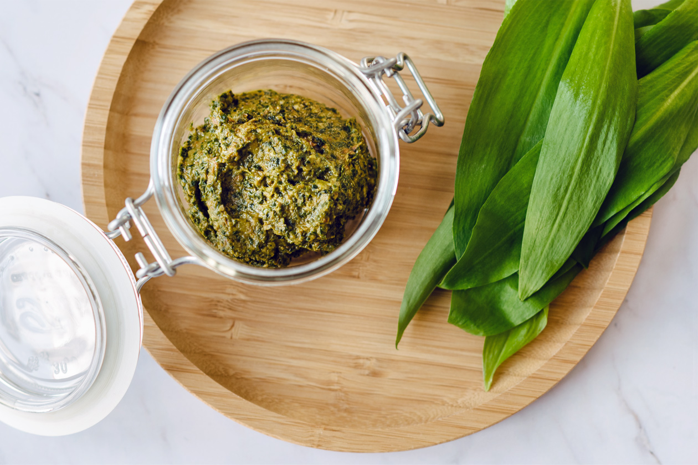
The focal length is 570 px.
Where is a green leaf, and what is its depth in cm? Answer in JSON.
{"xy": [496, 230], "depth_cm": 22.7}
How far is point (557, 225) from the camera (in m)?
0.218
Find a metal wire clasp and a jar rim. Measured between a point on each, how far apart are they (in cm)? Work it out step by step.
Metal wire clasp: at (148, 238), depth ≈ 21.7 cm
Jar rim: at (169, 179), depth ≈ 21.5 cm
Offset across the image ≈ 2.4 cm
Depth offset = 21.7 - 21.5 = 0.2 cm
Total distance = √(offset across the image² + depth offset²) = √(2.4² + 0.2²) = 2.4 cm
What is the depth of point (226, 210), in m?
0.210
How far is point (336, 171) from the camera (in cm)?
20.6
